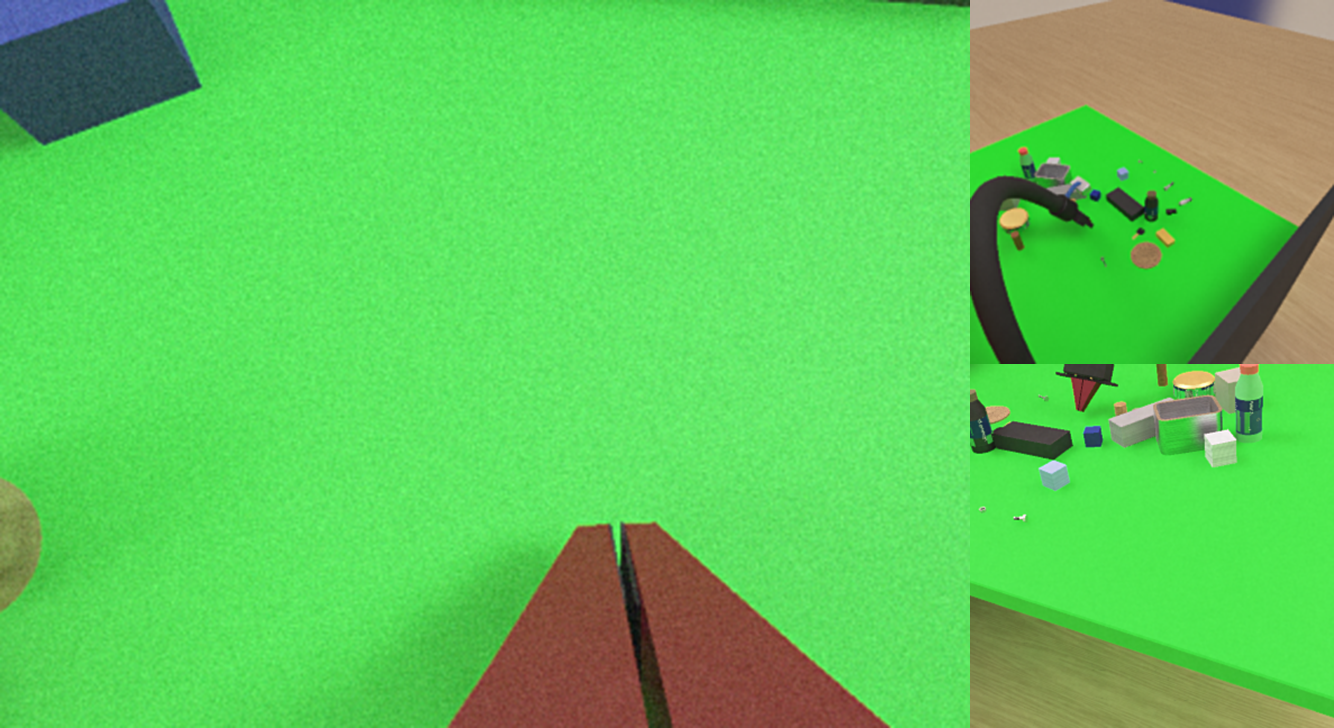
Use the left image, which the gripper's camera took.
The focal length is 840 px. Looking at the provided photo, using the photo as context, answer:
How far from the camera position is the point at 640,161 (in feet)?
0.485

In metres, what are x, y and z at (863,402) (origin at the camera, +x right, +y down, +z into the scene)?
(0.065, 0.006, 0.142)

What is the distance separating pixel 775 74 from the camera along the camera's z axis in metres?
0.151

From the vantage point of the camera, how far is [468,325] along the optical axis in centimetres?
14.2

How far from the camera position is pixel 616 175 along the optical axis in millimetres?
147

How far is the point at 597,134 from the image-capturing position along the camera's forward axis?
148mm

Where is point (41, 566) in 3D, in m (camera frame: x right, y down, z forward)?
(-0.067, 0.030, 0.134)

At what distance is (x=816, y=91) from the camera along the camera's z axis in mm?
151

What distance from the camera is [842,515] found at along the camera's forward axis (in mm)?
139

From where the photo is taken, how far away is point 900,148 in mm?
150

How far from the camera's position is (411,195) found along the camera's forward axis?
0.145m
